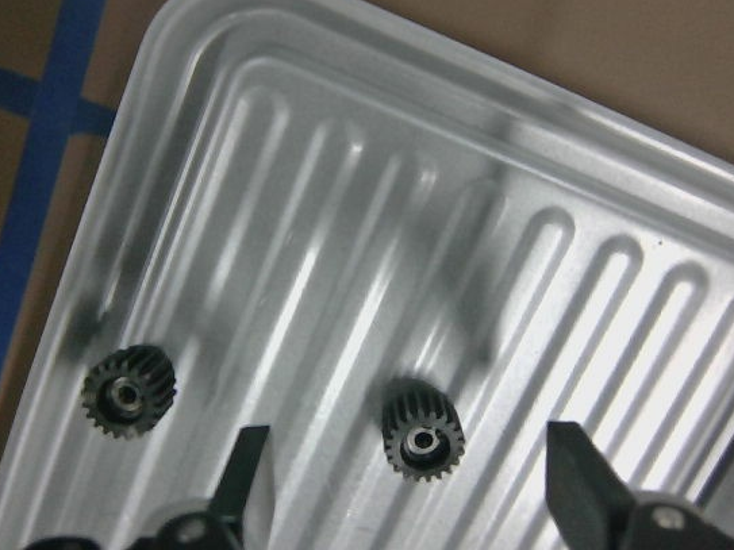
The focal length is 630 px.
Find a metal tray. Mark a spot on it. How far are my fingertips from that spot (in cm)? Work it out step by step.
Where the fingertips would meet: pixel (407, 452), depth ≈ 16.0 cm
Metal tray: pixel (204, 3), depth ≈ 14.8 cm
Ahead = object depth - fingertip depth = 14.8 - 16.0 = -1.2 cm
Right of the fingertips ≈ -4.9 cm
Down from the fingertips ≈ -11.0 cm
Straight-line distance = √(ahead² + right² + down²) = √((-1.2)² + (-4.9)² + (-11.0)²) = 12.1 cm
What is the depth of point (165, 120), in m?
0.156
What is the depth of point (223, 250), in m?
0.165
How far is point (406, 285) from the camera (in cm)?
16.9
